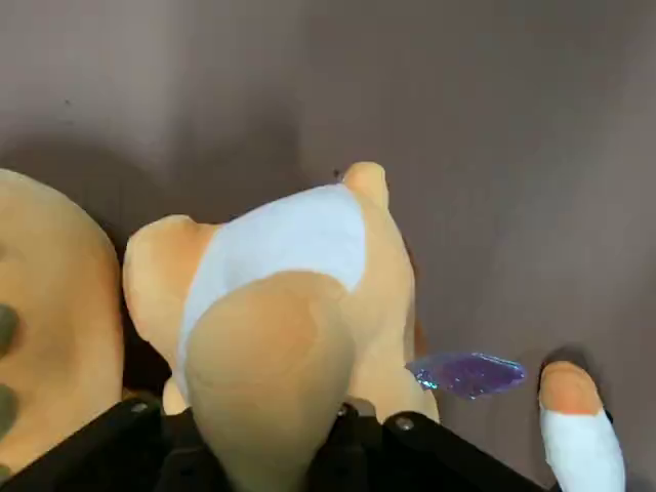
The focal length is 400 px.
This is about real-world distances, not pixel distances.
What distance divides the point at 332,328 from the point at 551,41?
0.677 ft

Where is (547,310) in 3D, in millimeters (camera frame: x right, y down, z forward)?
(148, 40, 268)

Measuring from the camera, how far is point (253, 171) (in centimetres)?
21.5

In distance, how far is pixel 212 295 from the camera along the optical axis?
13.3cm

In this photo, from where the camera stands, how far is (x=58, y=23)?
183mm

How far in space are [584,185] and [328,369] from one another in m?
0.220

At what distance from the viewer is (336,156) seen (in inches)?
8.56

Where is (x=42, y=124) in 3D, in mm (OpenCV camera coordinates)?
(-142, -63, 195)

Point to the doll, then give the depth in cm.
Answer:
(288, 306), 10.8 cm

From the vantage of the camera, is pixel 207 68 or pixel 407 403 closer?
pixel 407 403

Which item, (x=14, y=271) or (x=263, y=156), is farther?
(x=263, y=156)

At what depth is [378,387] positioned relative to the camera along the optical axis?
13.3 cm

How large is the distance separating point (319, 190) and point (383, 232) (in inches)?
1.21

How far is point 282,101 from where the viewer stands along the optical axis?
205 mm

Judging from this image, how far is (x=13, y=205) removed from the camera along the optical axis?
147 millimetres

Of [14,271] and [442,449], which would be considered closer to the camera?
[442,449]

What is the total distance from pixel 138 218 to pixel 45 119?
0.063 metres

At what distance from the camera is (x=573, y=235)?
0.827ft
